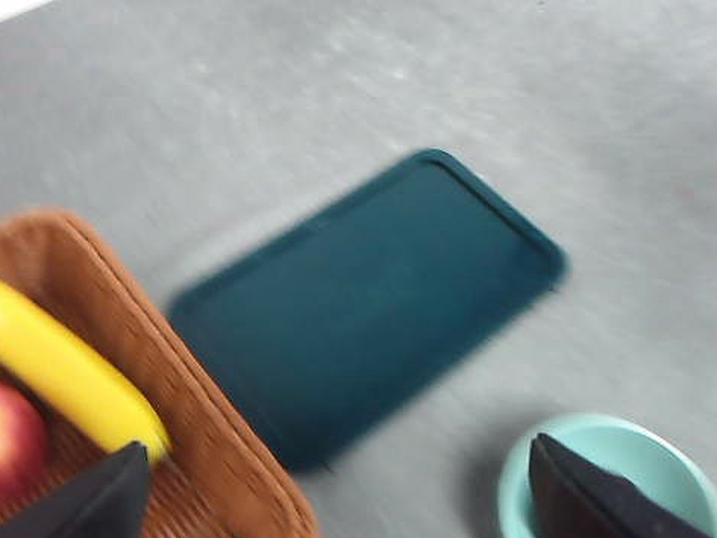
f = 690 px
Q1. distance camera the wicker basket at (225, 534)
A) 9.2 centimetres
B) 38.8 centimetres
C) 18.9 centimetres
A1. B)

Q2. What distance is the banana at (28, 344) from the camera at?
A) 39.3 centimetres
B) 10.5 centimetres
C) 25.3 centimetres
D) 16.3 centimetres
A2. A)

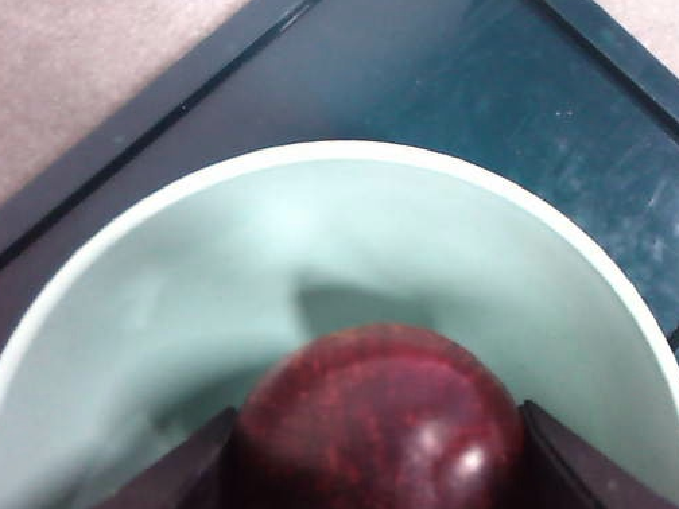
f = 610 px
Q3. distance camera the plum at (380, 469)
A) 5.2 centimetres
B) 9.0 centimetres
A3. B)

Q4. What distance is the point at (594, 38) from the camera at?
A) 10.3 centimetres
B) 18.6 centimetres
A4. B)

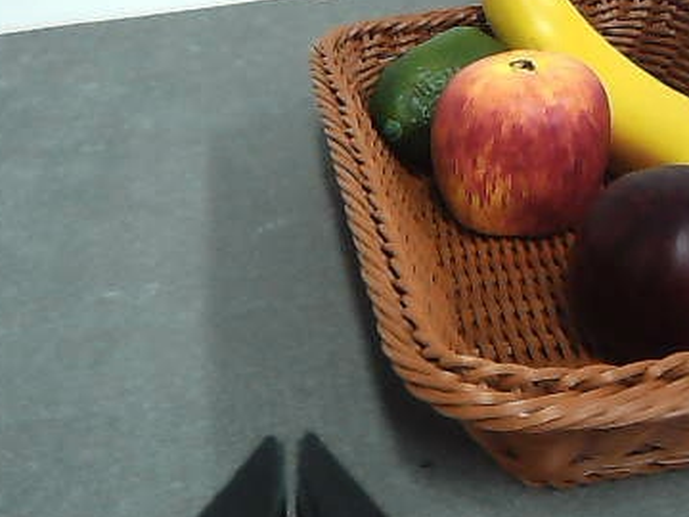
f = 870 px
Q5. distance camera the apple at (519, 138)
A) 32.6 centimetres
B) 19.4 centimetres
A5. A)

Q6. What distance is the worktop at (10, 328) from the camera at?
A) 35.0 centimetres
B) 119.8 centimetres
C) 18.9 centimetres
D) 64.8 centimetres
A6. A)

